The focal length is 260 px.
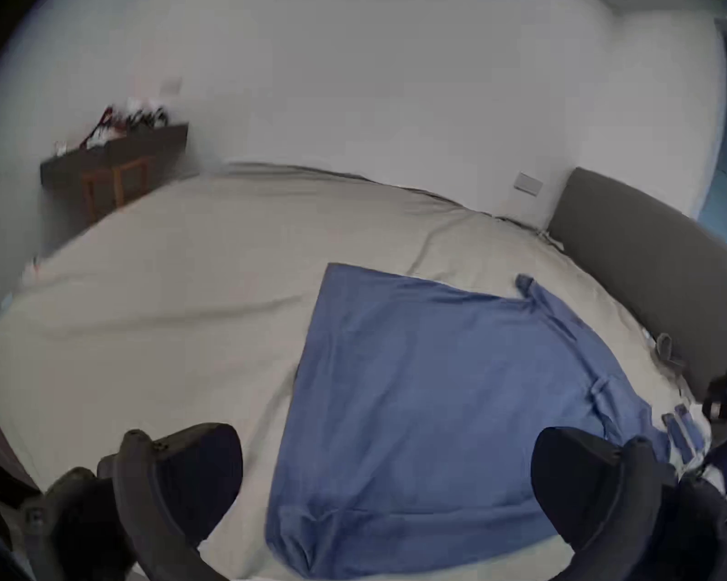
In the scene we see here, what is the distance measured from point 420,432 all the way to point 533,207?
1565 millimetres

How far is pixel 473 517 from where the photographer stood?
0.571 ft

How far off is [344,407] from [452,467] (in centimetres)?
13.9

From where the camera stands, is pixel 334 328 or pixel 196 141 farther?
pixel 196 141

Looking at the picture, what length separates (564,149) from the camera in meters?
1.073

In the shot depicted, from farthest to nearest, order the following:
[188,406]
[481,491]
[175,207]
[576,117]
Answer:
[576,117]
[175,207]
[188,406]
[481,491]

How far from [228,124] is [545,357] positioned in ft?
5.495

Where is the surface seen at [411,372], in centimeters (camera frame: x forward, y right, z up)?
(33.6, 6.4, -11.1)

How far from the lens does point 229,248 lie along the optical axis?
0.552 meters

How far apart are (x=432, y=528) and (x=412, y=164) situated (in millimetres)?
1403

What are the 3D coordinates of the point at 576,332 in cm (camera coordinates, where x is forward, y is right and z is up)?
(50.0, 53.4, -10.0)

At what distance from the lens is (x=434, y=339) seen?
0.405 meters

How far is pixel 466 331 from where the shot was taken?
0.437 m

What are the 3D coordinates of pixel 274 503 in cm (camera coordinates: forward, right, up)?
(17.4, -8.7, -18.9)

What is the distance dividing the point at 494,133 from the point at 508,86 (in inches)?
11.52

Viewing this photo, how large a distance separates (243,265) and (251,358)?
0.253 metres

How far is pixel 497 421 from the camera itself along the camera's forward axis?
279 mm

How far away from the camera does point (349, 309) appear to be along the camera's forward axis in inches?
17.11

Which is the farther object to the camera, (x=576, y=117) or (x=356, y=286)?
(x=576, y=117)

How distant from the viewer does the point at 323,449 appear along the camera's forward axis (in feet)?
0.748

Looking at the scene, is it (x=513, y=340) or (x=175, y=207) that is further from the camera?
(x=175, y=207)

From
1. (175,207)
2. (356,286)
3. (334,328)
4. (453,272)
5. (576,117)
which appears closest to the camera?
(334,328)

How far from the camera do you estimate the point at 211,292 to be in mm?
411
